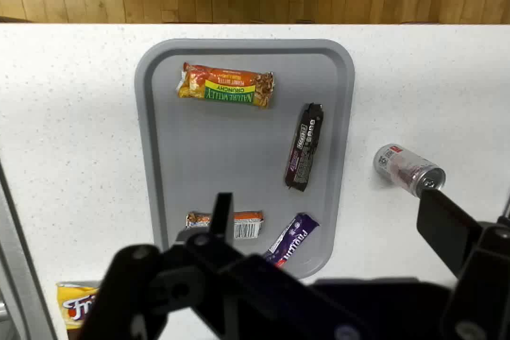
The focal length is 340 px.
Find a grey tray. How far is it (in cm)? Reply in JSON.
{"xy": [217, 143], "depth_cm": 49.7}
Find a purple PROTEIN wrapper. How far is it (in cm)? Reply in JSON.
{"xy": [303, 223], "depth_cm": 58.2}
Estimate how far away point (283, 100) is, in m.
0.502
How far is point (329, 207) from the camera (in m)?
0.597
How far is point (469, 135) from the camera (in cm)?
64.1
